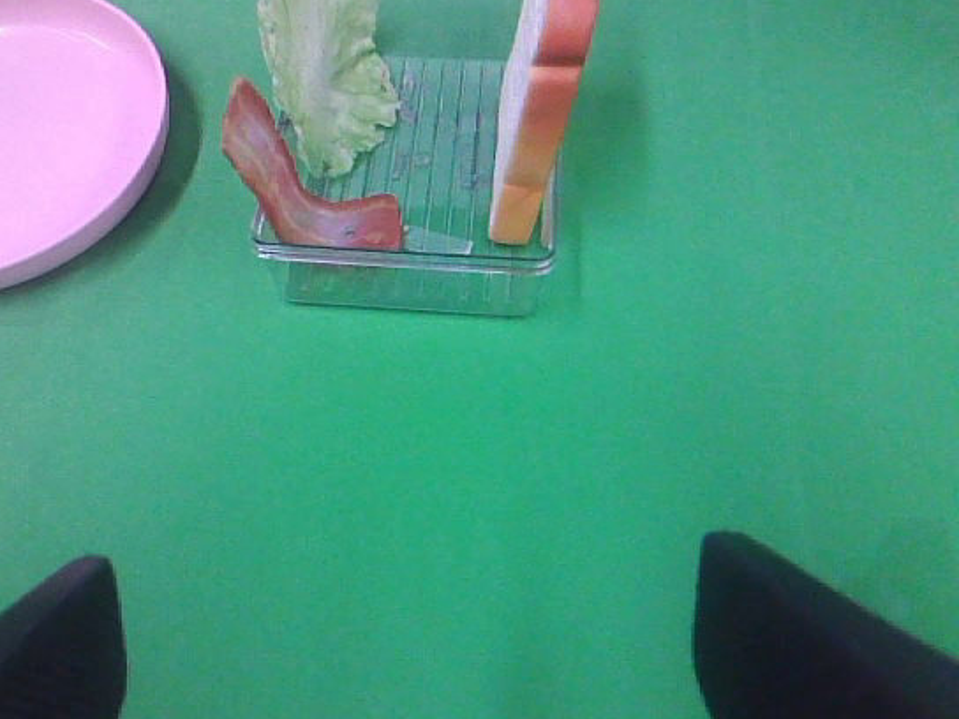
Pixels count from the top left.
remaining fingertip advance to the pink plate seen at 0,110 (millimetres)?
Approximately 381 mm.
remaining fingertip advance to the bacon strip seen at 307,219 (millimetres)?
Approximately 279 mm.
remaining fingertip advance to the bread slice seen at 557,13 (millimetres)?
Approximately 214 mm.
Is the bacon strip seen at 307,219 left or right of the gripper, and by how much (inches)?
1.3 in left.
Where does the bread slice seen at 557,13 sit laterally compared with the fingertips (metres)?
Looks like 0.058 m right.
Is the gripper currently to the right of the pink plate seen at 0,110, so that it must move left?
Yes.
